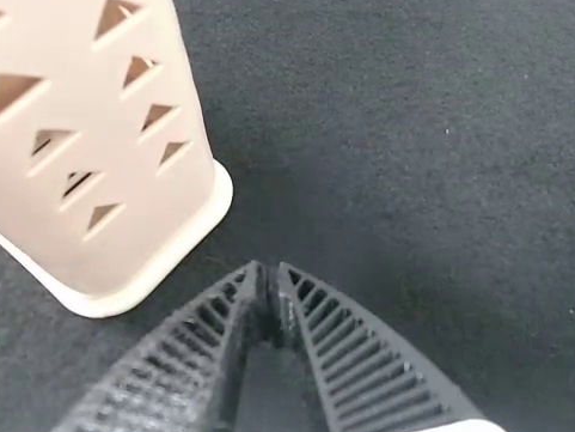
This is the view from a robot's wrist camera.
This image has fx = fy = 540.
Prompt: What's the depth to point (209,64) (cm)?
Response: Close to 22.8 cm.

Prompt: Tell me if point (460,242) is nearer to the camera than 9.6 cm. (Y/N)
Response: N

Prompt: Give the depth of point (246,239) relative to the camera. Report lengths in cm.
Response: Close to 18.8 cm.

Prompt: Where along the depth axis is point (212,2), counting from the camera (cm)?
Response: Estimated at 24.5 cm.

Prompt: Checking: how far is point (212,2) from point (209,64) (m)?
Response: Somewhere around 0.037 m.

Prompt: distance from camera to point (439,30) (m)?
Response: About 0.230 m.

